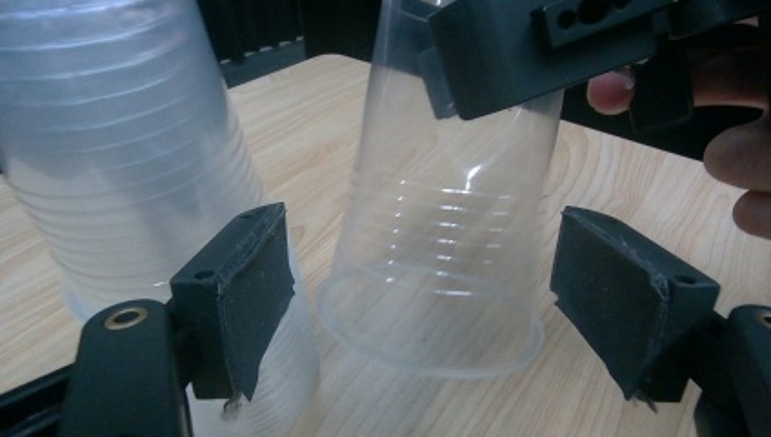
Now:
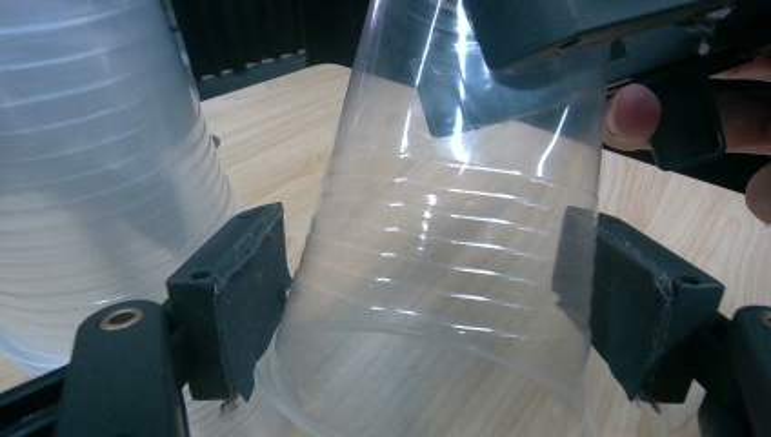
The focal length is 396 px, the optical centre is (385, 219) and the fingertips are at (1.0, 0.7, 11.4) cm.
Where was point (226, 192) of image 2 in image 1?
[255, 178]
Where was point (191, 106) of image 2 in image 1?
[225, 100]
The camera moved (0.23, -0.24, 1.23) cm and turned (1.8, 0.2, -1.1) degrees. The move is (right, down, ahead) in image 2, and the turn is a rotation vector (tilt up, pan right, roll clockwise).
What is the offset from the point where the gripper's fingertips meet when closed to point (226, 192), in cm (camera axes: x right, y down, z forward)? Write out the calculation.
Same point in image 1: (255, 178)
Lens distortion: small
With the camera's turn undone = (255, 178) rotated by (-1.8, -0.2, 1.1) degrees = (255, 188)
Disparity in x = 255 - 226 = 29 px
Pixels from centre = 255 - 385 = -130 px
Depth = (focal length * move right - pixels from centre * move ahead) / disparity = (396 * 0.23 - (-130) * 1.23) / 29 = (91.08 - (-159.9)) / 29 = 250.98 / 29 = 8.7 cm
Right of the camera = (x - centre x) * depth / focal length = (226 - 385) * 8.7 / 396 = -3.5 cm
Down from the camera = (y - centre y) * depth / focal length = (192 - 219) * 8.7 / 396 = -0.6 cm
Offset = (right, down, depth) - fingertips = (-3.5, -0.6, 8.7) - (1.0, 0.7, 11.4) = (-4.5, -1.3, -2.7) cm
Between the fingers? no
